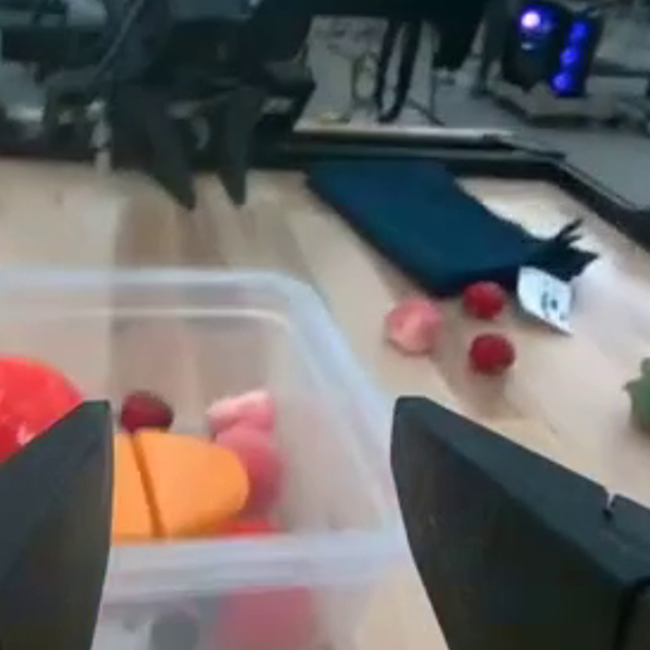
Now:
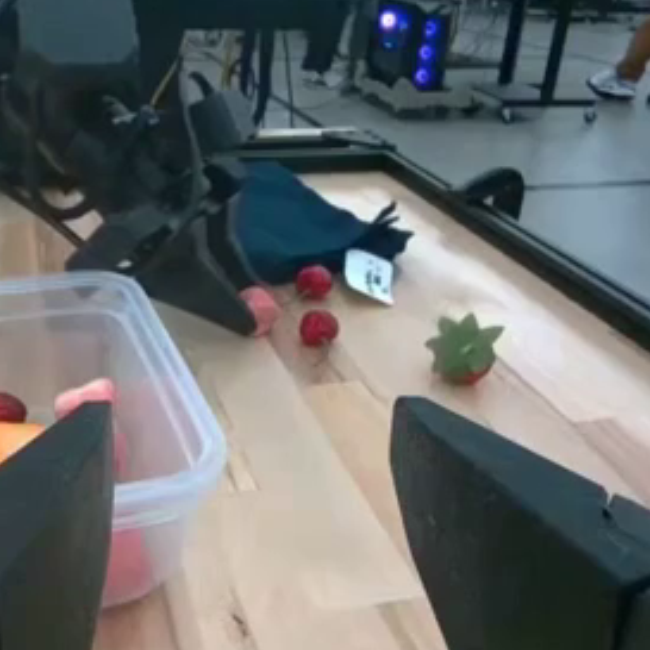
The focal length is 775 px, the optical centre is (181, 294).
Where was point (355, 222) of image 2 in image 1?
[527, 236]
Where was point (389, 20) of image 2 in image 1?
[531, 20]
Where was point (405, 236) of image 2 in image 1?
[588, 258]
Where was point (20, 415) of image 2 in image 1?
[166, 421]
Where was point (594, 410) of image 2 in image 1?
out of view
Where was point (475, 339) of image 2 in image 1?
out of view
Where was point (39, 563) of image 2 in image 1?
on the gripper
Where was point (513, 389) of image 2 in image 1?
out of view
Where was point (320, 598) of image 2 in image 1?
out of view
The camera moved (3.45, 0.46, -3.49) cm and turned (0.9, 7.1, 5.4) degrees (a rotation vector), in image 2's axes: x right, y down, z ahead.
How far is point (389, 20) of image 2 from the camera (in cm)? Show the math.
Same point in image 1: (531, 20)
Lens distortion: small
Without the rotation = (531, 20) rotated by (-0.9, -7.1, -5.4) degrees = (395, 20)
Disparity in x = 395 − 389 = 6 px, too small to triangulate
Depth ≈ 407.5 cm
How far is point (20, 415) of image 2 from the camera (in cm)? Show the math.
Same point in image 1: (166, 421)
Lens distortion: small
Without the rotation = (166, 421) rotated by (-0.9, -7.1, -5.4) degrees = (82, 440)
Disparity in x = 82 − 20 = 62 px
Pixels from centre = 82 − 181 = -99 px
Depth = (focal length × move right − pixels from centre × move ahead) ÷ disparity = (775 × 3.45 − (-99) × (-3.49)) ÷ 62 = (2673.75 − 345.51) ÷ 62 = 2328.24 ÷ 62 = 37.6 cm
